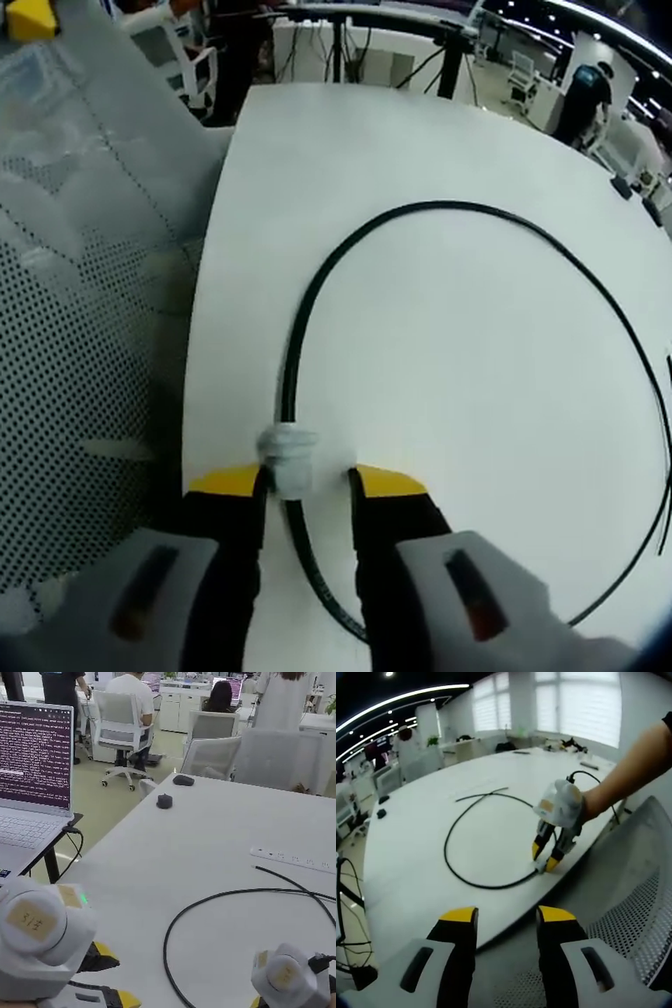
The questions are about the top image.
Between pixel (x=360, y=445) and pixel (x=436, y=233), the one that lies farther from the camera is pixel (x=436, y=233).
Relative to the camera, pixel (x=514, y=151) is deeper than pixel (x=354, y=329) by 0.141 m.
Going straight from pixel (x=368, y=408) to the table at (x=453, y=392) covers 0.046 m.
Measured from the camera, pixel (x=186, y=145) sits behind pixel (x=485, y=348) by 0.033 m.
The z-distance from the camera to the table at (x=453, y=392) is 0.143 m.
